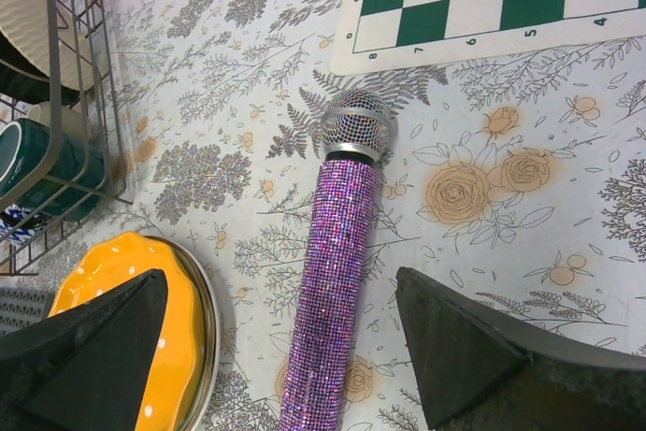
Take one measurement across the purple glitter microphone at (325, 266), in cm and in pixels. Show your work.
Real span ≈ 3.7 cm
Opposite edges: (305, 264), (361, 272)
Span in the image = √((361 - 305)² + (272 - 264)²) = 57 px
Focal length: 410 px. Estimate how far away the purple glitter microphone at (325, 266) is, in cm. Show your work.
Distance = focal length × real span / span in the image = 410 × 3.7 / 57 = 26.6 cm
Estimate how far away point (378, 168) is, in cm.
30.1
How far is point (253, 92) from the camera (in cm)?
39.1
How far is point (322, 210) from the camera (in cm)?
26.8
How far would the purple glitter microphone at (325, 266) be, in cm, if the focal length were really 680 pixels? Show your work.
Distance = focal length × real span / span in the image = 680 × 3.7 / 57 = 44.1 cm
